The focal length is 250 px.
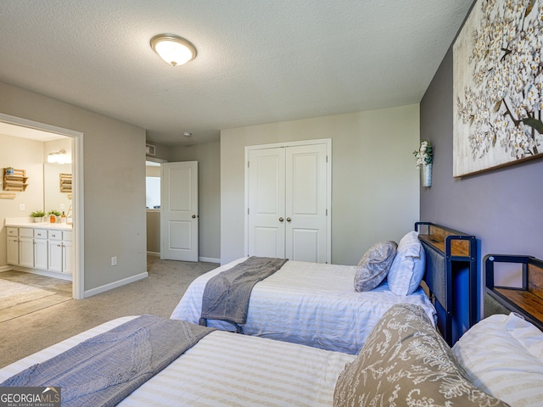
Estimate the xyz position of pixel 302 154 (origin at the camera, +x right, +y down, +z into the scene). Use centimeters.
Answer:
(47, -74, 380)

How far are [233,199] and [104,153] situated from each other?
2.00 metres

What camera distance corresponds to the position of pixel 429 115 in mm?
2650

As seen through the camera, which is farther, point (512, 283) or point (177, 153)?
point (177, 153)

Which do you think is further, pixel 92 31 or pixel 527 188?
pixel 92 31

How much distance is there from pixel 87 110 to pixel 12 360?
2904 mm

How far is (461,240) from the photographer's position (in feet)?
5.03

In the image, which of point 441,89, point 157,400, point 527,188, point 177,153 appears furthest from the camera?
point 177,153

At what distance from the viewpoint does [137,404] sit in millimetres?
833

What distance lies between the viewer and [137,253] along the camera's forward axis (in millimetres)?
4164

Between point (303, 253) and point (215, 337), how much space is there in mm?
2654

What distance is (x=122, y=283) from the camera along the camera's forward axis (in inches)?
152

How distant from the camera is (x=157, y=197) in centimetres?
751

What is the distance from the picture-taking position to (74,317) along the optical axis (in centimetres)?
277

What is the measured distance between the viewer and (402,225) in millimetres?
3293

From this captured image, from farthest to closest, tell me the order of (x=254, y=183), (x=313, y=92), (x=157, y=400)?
1. (x=254, y=183)
2. (x=313, y=92)
3. (x=157, y=400)

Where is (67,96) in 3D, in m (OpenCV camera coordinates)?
(-2.39, -1.26, 2.93)

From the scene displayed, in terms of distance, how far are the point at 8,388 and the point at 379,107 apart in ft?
12.8

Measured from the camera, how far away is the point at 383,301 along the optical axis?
5.66 ft

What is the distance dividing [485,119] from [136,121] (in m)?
4.24

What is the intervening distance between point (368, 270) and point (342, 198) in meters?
1.79

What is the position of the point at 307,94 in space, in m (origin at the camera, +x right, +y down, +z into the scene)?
(0.42, -1.28, 2.93)

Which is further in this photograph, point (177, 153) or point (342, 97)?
point (177, 153)
